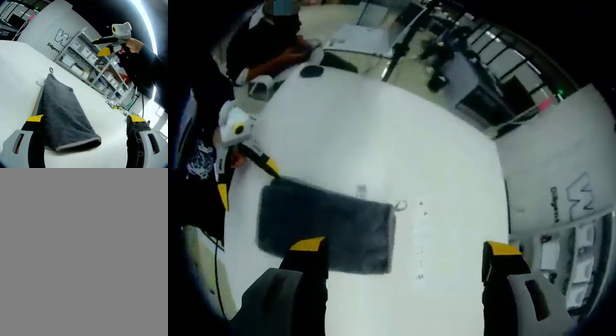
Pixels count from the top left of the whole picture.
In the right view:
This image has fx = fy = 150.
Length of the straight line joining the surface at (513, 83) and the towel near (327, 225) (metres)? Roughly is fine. 3.70 m
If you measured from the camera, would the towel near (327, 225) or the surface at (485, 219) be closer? the towel near (327, 225)
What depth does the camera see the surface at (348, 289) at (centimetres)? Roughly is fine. 27 cm
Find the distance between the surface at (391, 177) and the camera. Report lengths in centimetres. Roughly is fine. 42 cm
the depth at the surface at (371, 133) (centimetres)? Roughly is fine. 44 cm
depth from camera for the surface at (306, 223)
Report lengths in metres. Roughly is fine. 0.26 m
